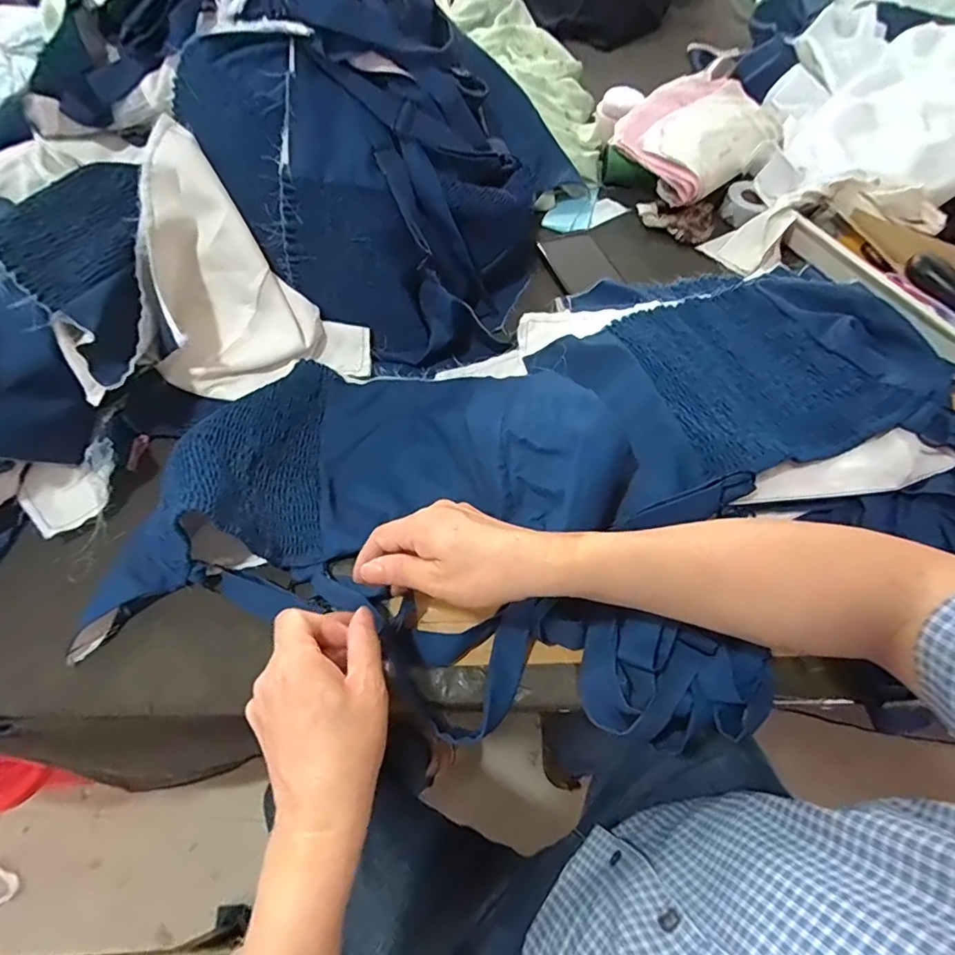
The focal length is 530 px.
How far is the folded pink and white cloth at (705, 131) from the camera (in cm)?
74.6
